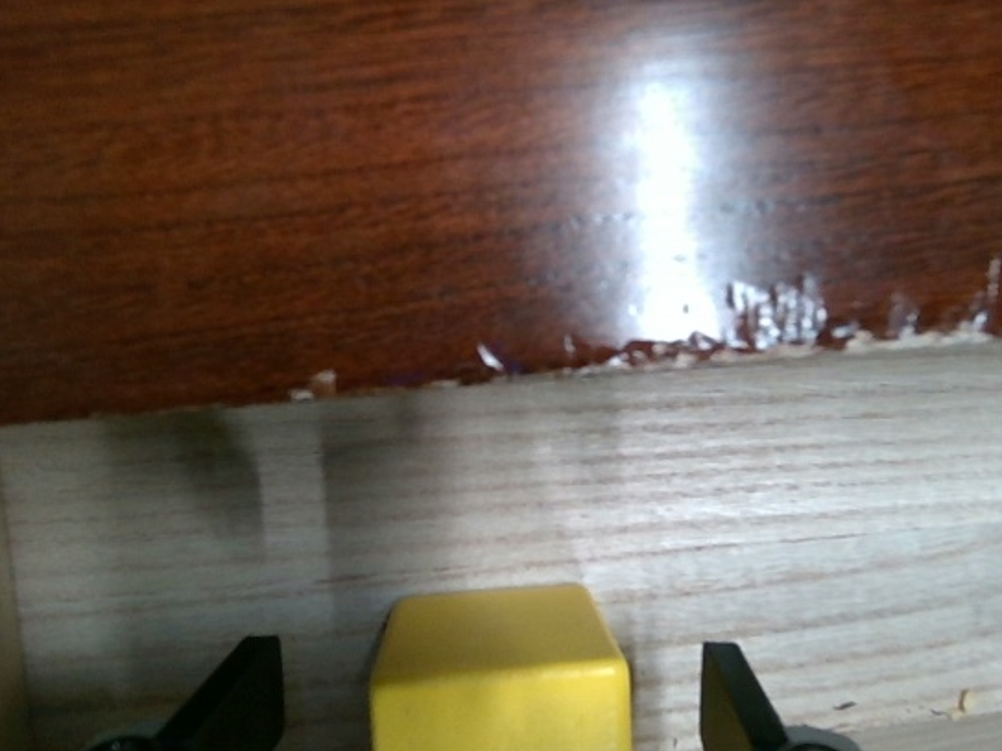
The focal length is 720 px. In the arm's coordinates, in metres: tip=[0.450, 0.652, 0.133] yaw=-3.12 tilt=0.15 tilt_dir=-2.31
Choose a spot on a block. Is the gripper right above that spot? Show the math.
Block: at (497, 711)
Where the gripper would land: (498, 659)
Gap right in the image: about -0.002 m
Gap up in the image: about 0.002 m
Image right, in the arm's axes = (cos(yaw), sin(yaw)) = (cos(-3.12), sin(-3.12)) = (-1.000, -0.022)
Image up, in the arm's axes = (-sin(yaw), cos(yaw)) = (0.022, -1.000)
Move = gap right * image right + gap up * image up = -0.002 * (-1.000, -0.022) + 0.002 * (0.022, -1.000) = (0.002, -0.002) m
Goal = tip + move = (0.450, 0.652) + (0.002, -0.002) = (0.452, 0.650) m
Distance to move = sqrt(0.002^2 + (-0.002)^2) = 0.003 m
Lined up (within 0.02 m)? 0.003 < 0.02, so yes
